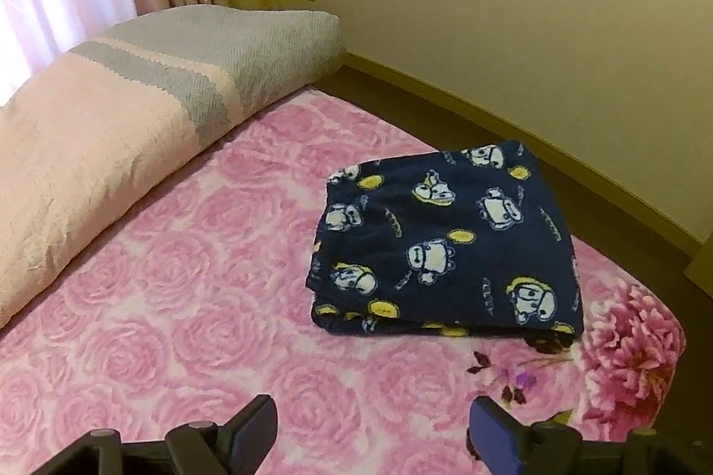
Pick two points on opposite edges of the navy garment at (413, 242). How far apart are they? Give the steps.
Real size ≈ 31.2 cm
Edges: (313, 246), (569, 237)
Size in the image = √((569 − 313)² + (246 − 237)²) = 256 px
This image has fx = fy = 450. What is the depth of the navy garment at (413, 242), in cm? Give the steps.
Distance from the camera = focal length × real size / size in the image = 450 × 31.2 / 256 = 54.8 cm
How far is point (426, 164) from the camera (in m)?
0.581
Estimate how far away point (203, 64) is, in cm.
69.1
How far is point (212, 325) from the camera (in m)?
0.546
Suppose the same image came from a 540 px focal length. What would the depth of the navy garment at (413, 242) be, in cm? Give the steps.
Distance from the camera = focal length × real size / size in the image = 540 × 31.2 / 256 = 65.8 cm
